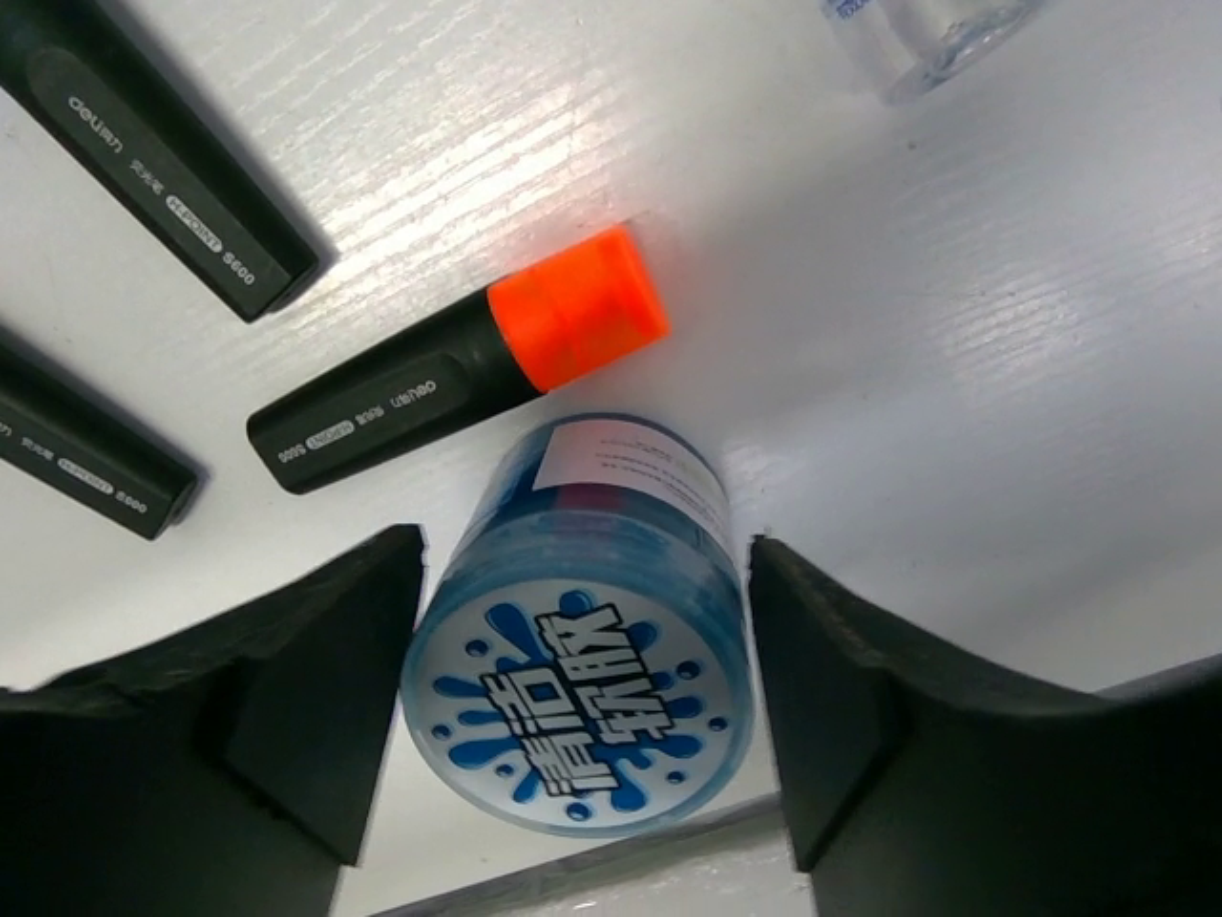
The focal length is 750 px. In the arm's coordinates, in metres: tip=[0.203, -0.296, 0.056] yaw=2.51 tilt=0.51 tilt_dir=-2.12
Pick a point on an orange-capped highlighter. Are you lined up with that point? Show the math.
Orange-capped highlighter: pixel (478, 373)
Spot straight below the gripper: (580, 549)
Gap right in the image: about -0.025 m
Gap up in the image: about 0.029 m
Image right, in the arm's axes = (cos(yaw), sin(yaw)) = (cos(2.51), sin(2.51)) = (-0.807, 0.590)
Image up, in the arm's axes = (-sin(yaw), cos(yaw)) = (-0.590, -0.807)
Move = gap right * image right + gap up * image up = -0.025 * (-0.807, 0.590) + 0.029 * (-0.590, -0.807) = (0.003, -0.038) m
Target = tip + move = (0.203, -0.296) + (0.003, -0.038) = (0.206, -0.334) m
Length of the move = sqrt(0.003^2 + (-0.038)^2) = 0.038 m
Lined up (within 0.02 m)? 0.038 >= 0.02, so no
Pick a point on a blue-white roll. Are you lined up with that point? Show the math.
Blue-white roll: pixel (583, 698)
Spot straight below the gripper: (580, 549)
Gap right in the image: about 0.003 m
Gap up in the image: about -0.015 m
Image right, in the arm's axes = (cos(yaw), sin(yaw)) = (cos(2.51), sin(2.51)) = (-0.807, 0.590)
Image up, in the arm's axes = (-sin(yaw), cos(yaw)) = (-0.590, -0.807)
Move = gap right * image right + gap up * image up = 0.003 * (-0.807, 0.590) + (-0.015) * (-0.590, -0.807) = (0.006, 0.014) m
Target = tip + move = (0.203, -0.296) + (0.006, 0.014) = (0.209, -0.282) m
Length of the move = sqrt(0.006^2 + 0.014^2) = 0.015 m
Lined up (within 0.02 m)? 0.015 < 0.02, so yes
